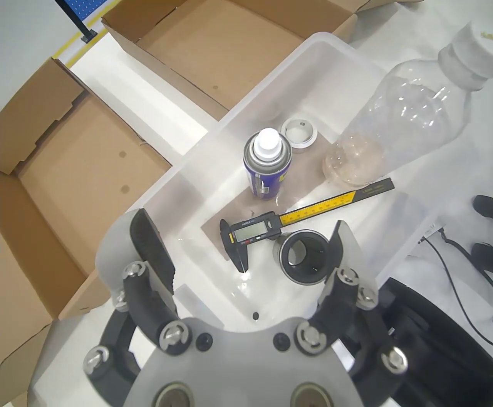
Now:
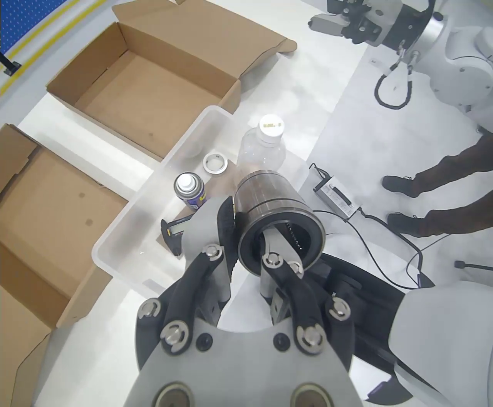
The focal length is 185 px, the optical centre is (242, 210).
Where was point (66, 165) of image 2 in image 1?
[112, 116]
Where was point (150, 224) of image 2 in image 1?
[196, 205]
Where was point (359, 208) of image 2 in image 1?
[441, 229]
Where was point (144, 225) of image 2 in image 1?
[189, 204]
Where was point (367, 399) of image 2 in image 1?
out of view
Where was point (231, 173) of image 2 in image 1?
[320, 151]
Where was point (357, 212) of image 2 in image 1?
[437, 234]
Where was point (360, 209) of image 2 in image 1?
[442, 231]
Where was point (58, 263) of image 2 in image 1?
[84, 232]
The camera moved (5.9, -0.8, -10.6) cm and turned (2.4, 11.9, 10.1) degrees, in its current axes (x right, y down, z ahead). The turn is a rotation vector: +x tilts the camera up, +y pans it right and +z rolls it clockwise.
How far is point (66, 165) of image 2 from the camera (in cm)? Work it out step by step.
Same point in image 1: (112, 116)
Lens distortion: too large to triangulate
Estimated depth: about 35.4 cm
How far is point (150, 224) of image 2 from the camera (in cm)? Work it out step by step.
Same point in image 1: (196, 205)
Lens distortion: small
Corrected for the turn = (196, 205) rotated by (-2.4, -11.9, -10.1) degrees = (153, 225)
Shift in x = 153 - 150 = 3 px, too small to triangulate
Estimated depth: about 34.4 cm
